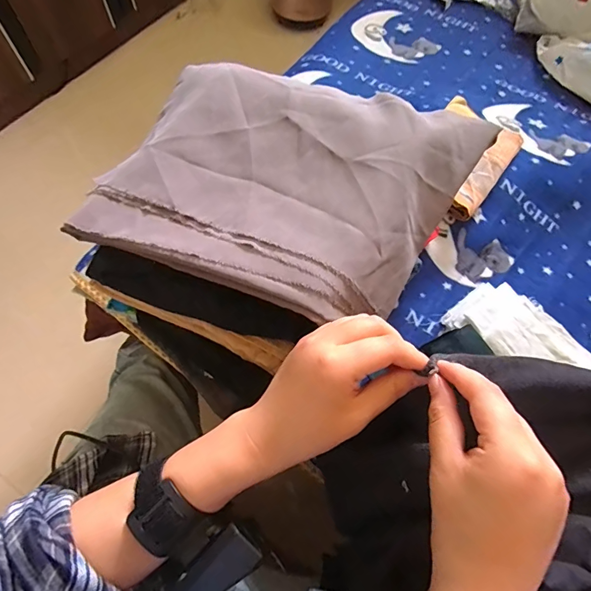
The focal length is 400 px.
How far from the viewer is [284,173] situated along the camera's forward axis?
1.227ft

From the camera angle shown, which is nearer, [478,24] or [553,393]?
[553,393]

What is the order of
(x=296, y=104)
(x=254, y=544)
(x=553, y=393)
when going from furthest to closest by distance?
(x=296, y=104) > (x=553, y=393) > (x=254, y=544)

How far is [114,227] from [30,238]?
0.926 meters

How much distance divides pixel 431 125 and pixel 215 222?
0.209 metres

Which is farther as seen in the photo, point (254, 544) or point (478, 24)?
point (478, 24)

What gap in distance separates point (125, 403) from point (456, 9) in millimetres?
1018

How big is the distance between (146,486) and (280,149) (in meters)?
0.304

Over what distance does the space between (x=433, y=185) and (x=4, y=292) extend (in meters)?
1.065

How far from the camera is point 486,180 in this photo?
593 millimetres

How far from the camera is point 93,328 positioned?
2.153 feet

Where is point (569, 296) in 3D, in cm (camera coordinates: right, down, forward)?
(40.7, 0.1, 59.8)

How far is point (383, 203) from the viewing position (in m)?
0.337

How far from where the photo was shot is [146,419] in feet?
1.670

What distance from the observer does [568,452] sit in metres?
0.412

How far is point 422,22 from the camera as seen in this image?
856 millimetres

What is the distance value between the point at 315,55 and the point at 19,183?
1.052 m

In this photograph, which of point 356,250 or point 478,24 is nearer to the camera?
point 356,250

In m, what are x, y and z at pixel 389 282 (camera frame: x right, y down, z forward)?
(0.080, -0.011, 0.342)

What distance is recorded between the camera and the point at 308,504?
0.563 metres

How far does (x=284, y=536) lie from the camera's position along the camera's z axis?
55.4 cm

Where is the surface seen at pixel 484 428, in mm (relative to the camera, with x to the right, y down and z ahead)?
(97, 68, 206)

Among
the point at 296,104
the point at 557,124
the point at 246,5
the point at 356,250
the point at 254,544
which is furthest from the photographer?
the point at 246,5
